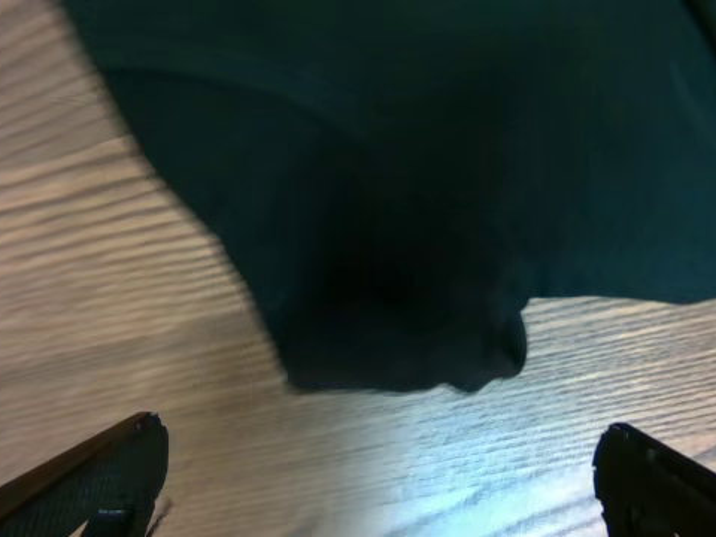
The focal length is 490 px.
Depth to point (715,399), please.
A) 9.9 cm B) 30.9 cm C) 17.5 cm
C

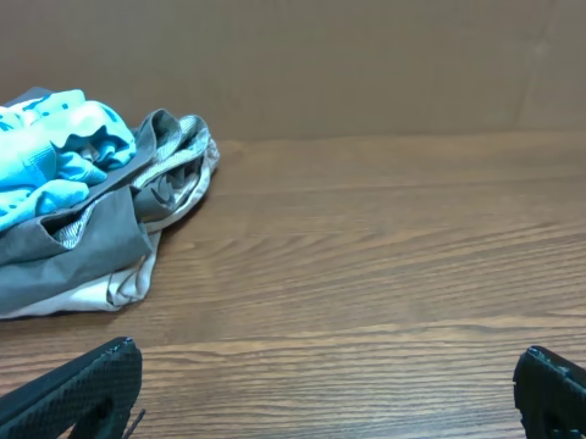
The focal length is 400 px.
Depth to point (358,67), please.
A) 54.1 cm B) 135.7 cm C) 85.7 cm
A

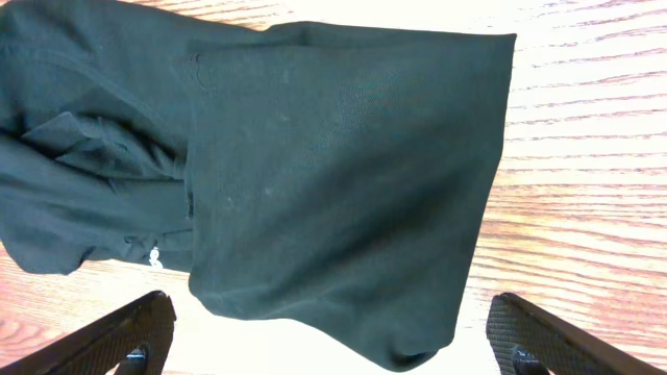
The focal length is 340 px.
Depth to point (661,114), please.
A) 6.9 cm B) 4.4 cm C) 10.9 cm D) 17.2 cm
D

